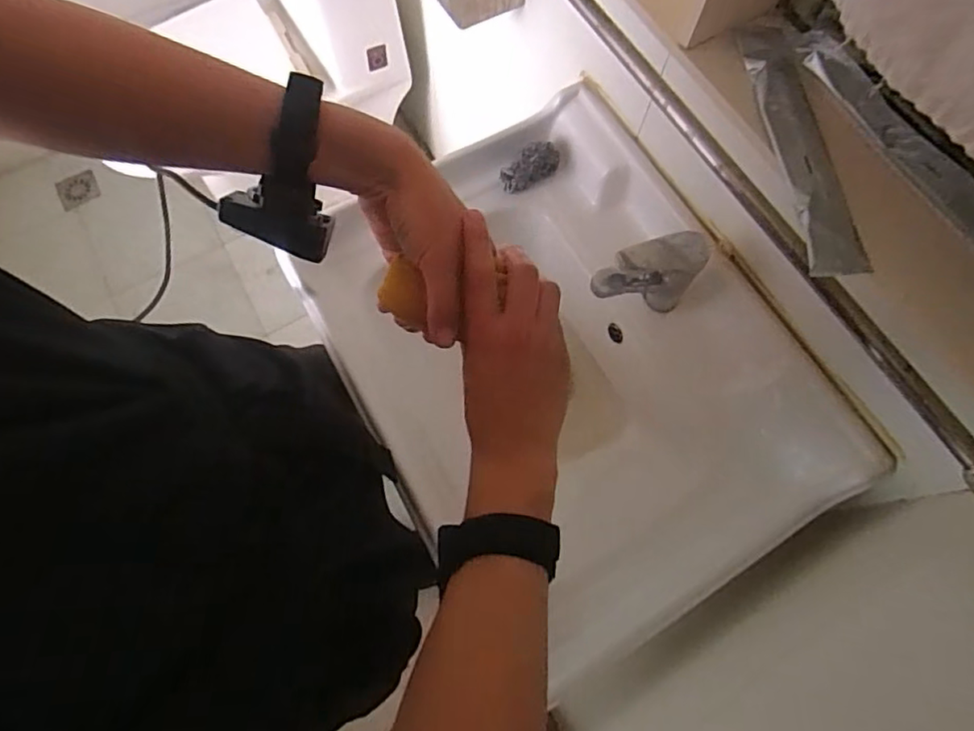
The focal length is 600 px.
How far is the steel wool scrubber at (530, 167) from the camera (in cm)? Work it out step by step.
Opposite edges: (501, 183), (559, 150)
True size ≈ 9.0 cm
Size in the image = sqrt((559 - 501)^2 + (183 - 150)^2) = 67 px
Distance from the camera = focal length * true size / size in the image = 600 * 9.0 / 67 = 80.6 cm
